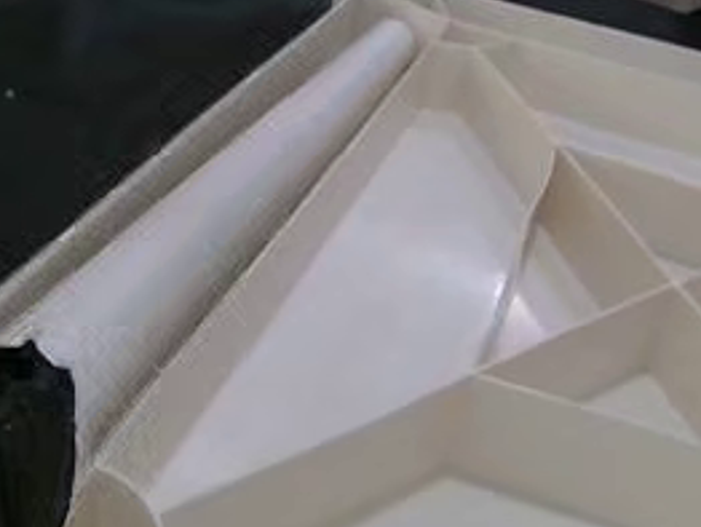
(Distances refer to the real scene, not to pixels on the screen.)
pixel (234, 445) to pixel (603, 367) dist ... 3.9 in
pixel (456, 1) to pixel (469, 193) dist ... 7.6 in
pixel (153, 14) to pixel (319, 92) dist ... 6.7 in
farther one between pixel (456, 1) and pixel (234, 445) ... pixel (456, 1)
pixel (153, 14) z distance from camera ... 20.9 in
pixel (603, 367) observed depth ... 10.7 in
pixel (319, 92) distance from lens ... 15.6 in
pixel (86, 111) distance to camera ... 16.6 in
